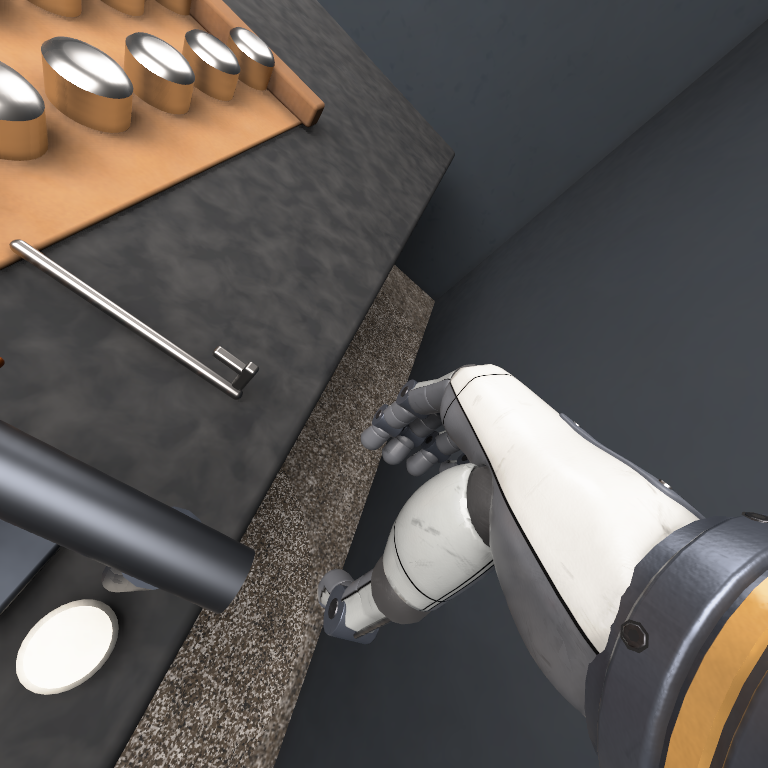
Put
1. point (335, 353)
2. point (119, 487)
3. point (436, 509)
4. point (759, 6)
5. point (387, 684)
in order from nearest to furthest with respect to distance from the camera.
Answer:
point (436, 509), point (119, 487), point (335, 353), point (387, 684), point (759, 6)

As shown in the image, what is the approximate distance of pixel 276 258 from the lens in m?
0.569

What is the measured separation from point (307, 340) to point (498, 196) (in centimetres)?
154.7

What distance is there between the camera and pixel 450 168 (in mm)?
1641

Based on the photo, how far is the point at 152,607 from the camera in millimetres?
306

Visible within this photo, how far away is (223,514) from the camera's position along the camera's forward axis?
36.9cm

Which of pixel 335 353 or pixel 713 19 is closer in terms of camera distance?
pixel 335 353

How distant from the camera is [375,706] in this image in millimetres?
709

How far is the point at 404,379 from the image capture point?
66.69 inches

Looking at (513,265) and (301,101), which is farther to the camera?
(513,265)

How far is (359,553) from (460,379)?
1.114 meters

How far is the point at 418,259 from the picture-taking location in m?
2.006

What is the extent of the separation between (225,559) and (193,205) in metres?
0.552

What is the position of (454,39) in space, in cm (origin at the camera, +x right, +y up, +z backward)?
(26.9, 131.2, -133.6)

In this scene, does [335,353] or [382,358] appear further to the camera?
[382,358]

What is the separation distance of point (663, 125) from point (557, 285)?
0.717 meters

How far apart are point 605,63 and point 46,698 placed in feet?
6.597

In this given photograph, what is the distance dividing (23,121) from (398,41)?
1549 mm

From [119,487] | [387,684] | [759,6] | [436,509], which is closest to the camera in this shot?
[436,509]

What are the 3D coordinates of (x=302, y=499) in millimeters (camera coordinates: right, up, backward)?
(-267, -378, -1148)

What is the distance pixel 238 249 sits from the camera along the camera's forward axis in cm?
53.0

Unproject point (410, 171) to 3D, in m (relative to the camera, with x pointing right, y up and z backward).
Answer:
(0.078, 0.626, -1.033)

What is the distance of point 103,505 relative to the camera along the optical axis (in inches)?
4.55
